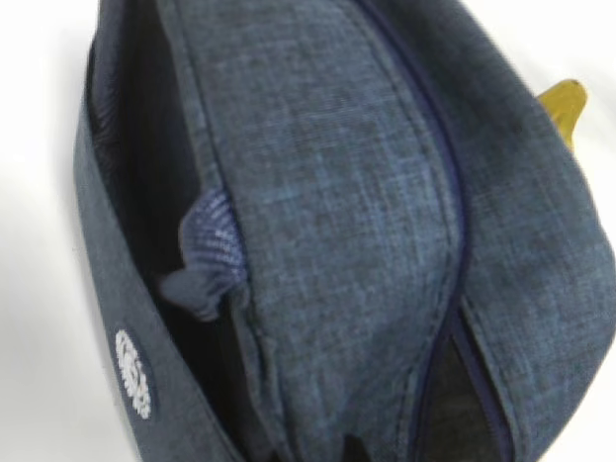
the spot at pixel 62,257 z distance from camera - 27.1 cm
farthest of the spot at pixel 606,214 and the spot at pixel 53,336 - the spot at pixel 606,214
front-most of the spot at pixel 5,222, the spot at pixel 41,22 - the spot at pixel 5,222
measured depth of the spot at pixel 32,271 - 26.3 cm
range to the spot at pixel 32,406 - 23.6 cm
